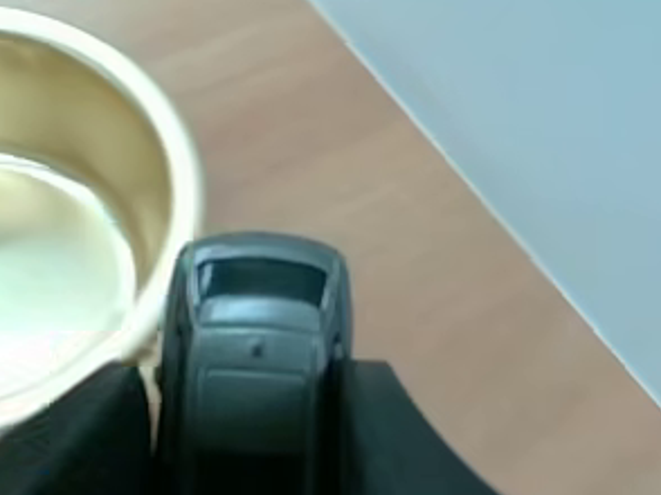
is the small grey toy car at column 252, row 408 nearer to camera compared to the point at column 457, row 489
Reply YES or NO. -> NO
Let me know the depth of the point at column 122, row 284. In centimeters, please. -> Roughly 33.3cm
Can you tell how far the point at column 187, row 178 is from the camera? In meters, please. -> Roughly 0.276m
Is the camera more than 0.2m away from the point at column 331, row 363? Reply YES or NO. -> NO
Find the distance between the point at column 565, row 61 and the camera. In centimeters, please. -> Roughly 32.5cm
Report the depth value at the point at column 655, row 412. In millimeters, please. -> Roughly 357mm
